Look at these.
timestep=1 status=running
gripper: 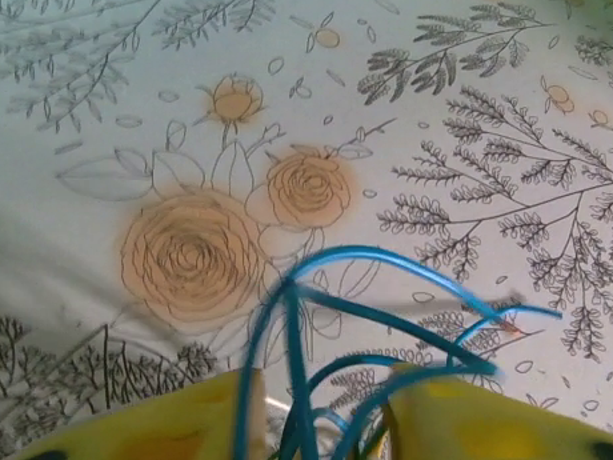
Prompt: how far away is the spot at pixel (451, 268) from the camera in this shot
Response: 16.5 cm

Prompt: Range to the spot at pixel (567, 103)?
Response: 20.8 cm

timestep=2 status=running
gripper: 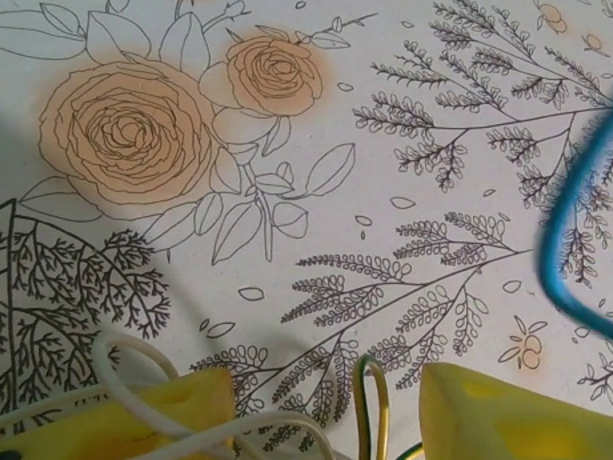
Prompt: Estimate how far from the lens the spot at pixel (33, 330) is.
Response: 9.9 cm

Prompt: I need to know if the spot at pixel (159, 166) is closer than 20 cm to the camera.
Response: Yes

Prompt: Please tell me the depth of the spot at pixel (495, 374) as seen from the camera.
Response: 12.6 cm

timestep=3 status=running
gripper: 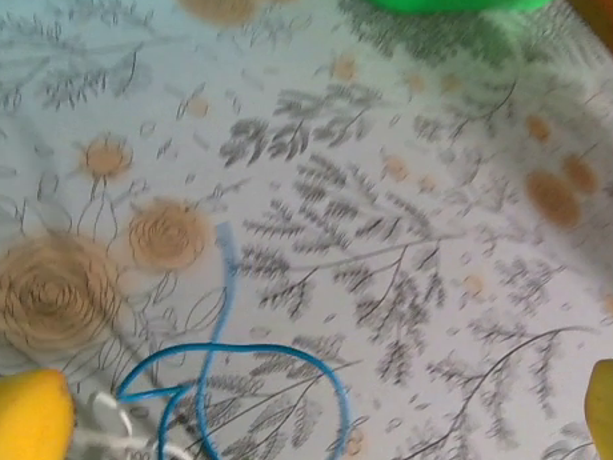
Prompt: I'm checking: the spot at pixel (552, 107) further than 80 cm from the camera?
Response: No

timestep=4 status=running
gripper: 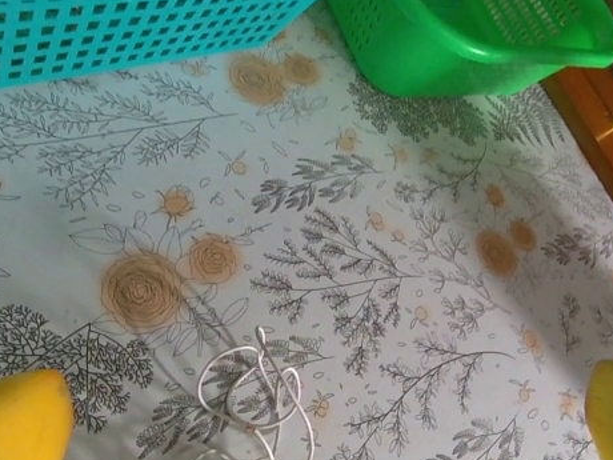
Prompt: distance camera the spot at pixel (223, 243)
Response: 29.5 cm

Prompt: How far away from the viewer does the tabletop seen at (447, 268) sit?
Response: 36.3 cm

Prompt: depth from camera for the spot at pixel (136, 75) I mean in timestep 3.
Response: 21.9 cm

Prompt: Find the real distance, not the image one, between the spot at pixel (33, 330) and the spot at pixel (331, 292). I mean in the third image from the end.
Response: 6.1 cm

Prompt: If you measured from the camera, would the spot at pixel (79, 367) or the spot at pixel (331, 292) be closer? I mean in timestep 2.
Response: The spot at pixel (79, 367)

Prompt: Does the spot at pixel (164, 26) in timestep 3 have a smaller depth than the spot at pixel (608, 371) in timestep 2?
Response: No

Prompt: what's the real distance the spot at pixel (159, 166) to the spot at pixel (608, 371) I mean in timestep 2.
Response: 12.7 cm

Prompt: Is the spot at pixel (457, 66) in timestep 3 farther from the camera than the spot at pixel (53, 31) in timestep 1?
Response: Yes

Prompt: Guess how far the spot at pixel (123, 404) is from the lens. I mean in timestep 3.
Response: 16.1 cm

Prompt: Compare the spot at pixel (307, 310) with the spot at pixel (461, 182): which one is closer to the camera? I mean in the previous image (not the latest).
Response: The spot at pixel (307, 310)

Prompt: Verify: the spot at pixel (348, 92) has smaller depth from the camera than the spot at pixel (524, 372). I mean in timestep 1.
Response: No

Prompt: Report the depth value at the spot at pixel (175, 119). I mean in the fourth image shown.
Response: 31.6 cm

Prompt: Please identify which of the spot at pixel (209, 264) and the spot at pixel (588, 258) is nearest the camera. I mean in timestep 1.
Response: The spot at pixel (209, 264)

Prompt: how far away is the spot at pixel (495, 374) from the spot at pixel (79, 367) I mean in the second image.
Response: 9.3 cm

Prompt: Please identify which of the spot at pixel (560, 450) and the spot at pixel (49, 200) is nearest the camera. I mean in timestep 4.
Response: The spot at pixel (49, 200)

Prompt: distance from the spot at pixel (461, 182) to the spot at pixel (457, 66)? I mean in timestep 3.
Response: 9.4 cm

